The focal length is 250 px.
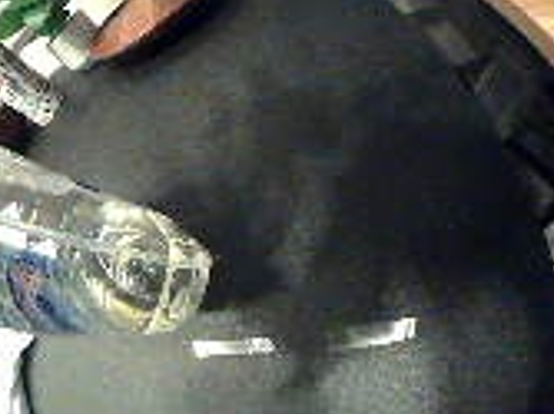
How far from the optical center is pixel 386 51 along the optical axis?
152mm

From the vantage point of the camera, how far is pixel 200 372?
13.2 cm

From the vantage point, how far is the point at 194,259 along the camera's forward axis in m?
0.122

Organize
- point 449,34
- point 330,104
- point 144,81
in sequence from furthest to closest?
point 449,34
point 144,81
point 330,104

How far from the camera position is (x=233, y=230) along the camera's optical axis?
0.497ft

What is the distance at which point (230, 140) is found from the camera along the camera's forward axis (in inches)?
6.79

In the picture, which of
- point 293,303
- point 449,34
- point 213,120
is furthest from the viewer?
point 449,34

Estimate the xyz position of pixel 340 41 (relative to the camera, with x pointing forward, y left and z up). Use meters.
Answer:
(0.168, -0.052, 0.130)

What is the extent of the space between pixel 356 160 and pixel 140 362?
19.4cm

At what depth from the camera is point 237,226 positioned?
0.152 m

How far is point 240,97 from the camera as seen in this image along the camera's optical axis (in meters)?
0.182

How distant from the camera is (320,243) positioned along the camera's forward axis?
0.133 meters

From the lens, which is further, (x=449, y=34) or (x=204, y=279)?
(x=449, y=34)

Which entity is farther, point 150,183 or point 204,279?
point 150,183

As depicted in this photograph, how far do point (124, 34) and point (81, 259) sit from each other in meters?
0.338

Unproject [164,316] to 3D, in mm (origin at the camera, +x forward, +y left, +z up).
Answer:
(104, 50, -51)

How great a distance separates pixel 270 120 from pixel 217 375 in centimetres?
16.5

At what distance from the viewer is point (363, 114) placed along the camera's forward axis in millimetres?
145

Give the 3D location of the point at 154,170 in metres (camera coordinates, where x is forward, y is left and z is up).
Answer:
(0.190, 0.101, 0.028)

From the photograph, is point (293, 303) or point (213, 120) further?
point (213, 120)

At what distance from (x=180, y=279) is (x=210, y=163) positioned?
3.53 inches

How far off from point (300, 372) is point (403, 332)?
5.4 cm

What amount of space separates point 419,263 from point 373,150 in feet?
0.219
